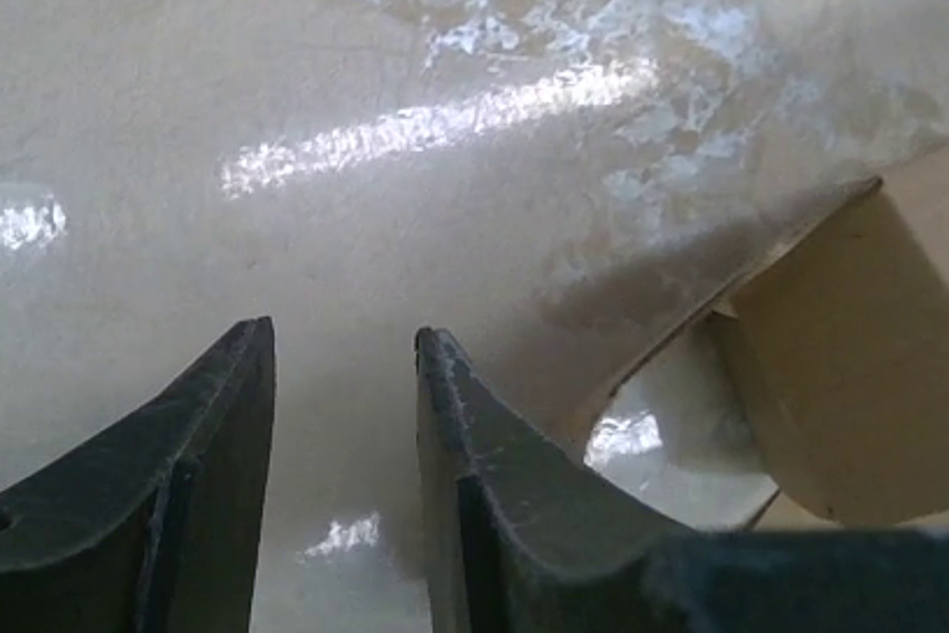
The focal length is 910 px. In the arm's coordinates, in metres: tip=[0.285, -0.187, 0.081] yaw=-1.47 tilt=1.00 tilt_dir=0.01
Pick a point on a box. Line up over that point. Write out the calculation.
Box: at (924, 357)
Where the gripper would land: (314, 342)
Gap right in the picture: about 0.089 m
Gap up in the picture: about -0.002 m
Picture right, in the arm's axes = (cos(yaw), sin(yaw)) = (cos(-1.47), sin(-1.47)) = (0.101, -0.995)
Picture up, in the arm's axes = (-sin(yaw), cos(yaw)) = (0.995, 0.101)
Move = gap right * picture right + gap up * picture up = 0.089 * (0.101, -0.995) + (-0.002) * (0.995, 0.101) = (0.007, -0.089) m
New position = tip + move = (0.285, -0.187) + (0.007, -0.089) = (0.292, -0.276) m
Length of the move = sqrt(0.007^2 + (-0.089)^2) = 0.089 m
Lined up before the move (within 0.02 m)? 0.089 >= 0.02, so no
